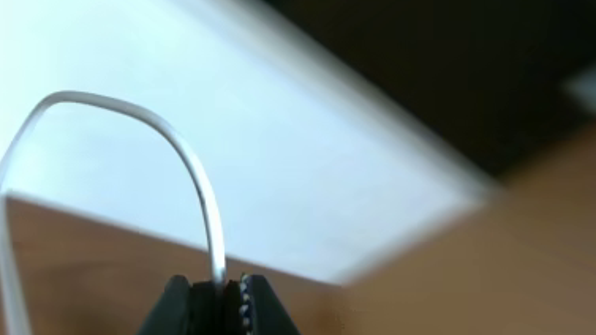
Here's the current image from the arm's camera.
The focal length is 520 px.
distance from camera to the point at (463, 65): 93.3 cm.
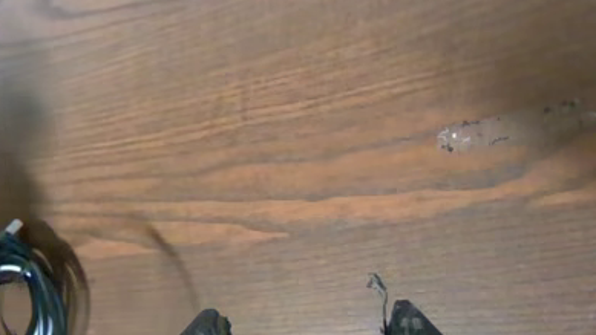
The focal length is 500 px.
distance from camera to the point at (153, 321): 33.6 cm.
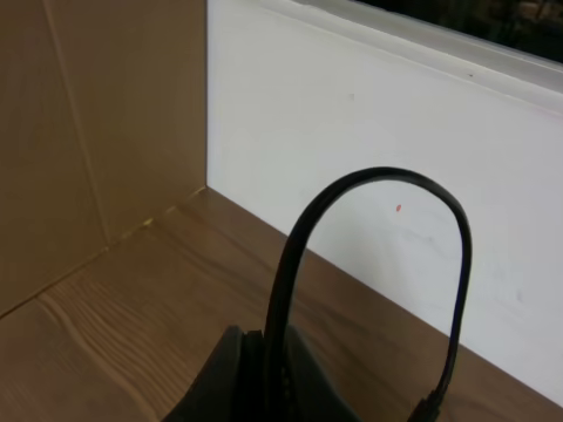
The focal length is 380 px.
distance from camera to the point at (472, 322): 54.7 cm.
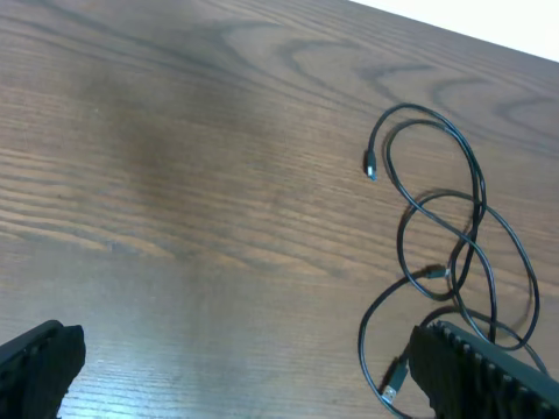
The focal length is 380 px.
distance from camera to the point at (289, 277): 39.0 cm.
